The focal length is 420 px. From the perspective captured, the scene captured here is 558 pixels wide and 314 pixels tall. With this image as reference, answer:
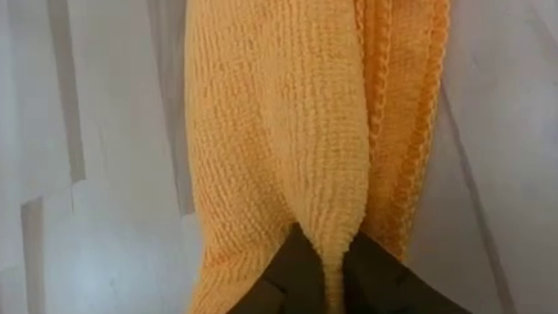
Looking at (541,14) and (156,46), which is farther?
(156,46)

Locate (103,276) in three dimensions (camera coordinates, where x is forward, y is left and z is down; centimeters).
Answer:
(13.3, 5.7, 3.8)

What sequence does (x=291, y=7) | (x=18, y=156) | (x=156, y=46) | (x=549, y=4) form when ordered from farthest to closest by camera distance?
(x=18, y=156), (x=156, y=46), (x=291, y=7), (x=549, y=4)

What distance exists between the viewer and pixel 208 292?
111mm

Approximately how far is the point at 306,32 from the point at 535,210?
6.7 centimetres

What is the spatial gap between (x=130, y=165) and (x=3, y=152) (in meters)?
0.067

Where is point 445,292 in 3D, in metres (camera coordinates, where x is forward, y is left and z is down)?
(0.087, -0.035, 0.028)

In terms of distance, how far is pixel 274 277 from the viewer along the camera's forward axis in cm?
7.3

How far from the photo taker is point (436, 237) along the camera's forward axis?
8.9cm

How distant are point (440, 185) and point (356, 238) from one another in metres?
0.021

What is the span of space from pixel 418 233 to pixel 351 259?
0.019 m

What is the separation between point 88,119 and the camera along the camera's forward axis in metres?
0.141

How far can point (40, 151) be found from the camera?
0.151 m

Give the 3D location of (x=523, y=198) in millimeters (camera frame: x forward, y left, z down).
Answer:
(81, -48, 8)

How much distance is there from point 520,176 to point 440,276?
0.026m

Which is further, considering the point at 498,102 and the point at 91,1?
the point at 91,1

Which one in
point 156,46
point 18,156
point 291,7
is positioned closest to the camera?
point 291,7

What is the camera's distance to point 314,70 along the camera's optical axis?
4.19 inches

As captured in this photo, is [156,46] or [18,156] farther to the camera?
[18,156]

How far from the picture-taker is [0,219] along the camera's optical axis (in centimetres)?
15.8

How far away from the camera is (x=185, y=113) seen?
0.125m

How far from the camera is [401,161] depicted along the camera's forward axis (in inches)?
3.99

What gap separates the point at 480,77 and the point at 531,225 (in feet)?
0.111
